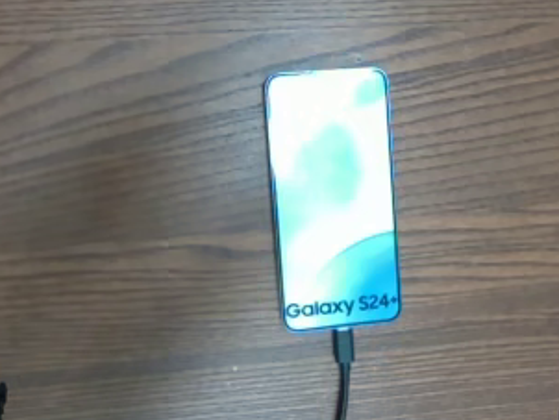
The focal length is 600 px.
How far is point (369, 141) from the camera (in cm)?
37.0
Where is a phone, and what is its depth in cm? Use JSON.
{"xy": [330, 147], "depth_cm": 36.7}
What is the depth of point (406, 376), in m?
0.39
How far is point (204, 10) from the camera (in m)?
0.36
